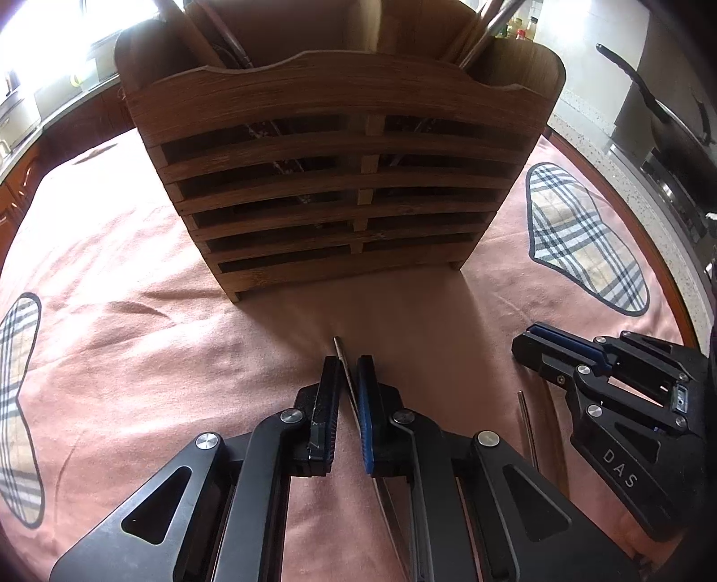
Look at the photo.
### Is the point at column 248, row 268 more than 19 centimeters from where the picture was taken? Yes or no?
no

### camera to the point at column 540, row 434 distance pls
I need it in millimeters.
roughly 108 millimeters

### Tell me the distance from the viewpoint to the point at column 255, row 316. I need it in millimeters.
roughly 136 millimeters

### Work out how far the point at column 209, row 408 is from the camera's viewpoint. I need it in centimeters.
roughly 10.9 centimeters

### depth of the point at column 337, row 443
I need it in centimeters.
roughly 10.7 centimeters

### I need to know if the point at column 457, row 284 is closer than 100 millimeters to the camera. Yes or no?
no

